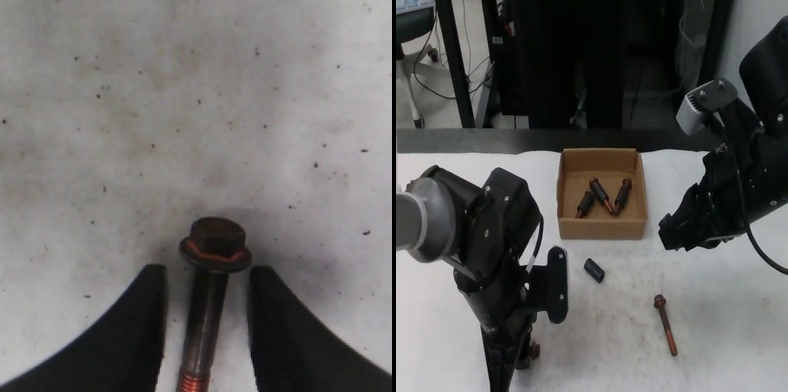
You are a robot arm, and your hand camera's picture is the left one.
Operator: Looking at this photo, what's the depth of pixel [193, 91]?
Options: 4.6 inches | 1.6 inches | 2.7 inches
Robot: 4.6 inches
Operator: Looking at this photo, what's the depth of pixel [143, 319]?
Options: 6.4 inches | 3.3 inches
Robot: 3.3 inches
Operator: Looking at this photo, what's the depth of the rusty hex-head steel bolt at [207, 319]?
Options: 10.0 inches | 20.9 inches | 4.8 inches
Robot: 4.8 inches
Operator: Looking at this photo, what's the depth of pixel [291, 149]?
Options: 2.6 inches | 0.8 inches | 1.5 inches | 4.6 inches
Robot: 4.6 inches
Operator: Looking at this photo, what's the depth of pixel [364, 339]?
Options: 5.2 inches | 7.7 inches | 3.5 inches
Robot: 5.2 inches
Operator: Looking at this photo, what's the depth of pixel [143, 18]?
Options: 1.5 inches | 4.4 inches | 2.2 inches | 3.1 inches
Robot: 4.4 inches
